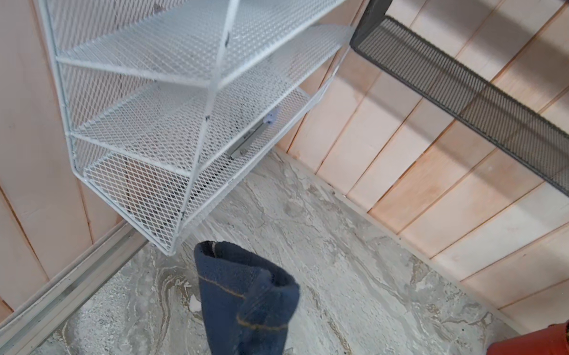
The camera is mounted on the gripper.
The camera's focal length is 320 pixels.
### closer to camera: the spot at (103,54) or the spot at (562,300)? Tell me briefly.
The spot at (103,54) is in front.

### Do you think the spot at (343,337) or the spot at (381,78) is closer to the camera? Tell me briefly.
That would be the spot at (343,337).

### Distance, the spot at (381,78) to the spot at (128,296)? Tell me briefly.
About 43.3cm apart.

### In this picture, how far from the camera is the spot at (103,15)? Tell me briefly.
Roughly 22.9cm.

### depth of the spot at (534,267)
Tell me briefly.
It's 52.3cm away.

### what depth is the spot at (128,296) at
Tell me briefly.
I'd estimate 35.2cm.

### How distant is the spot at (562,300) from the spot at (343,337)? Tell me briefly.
~36.8cm

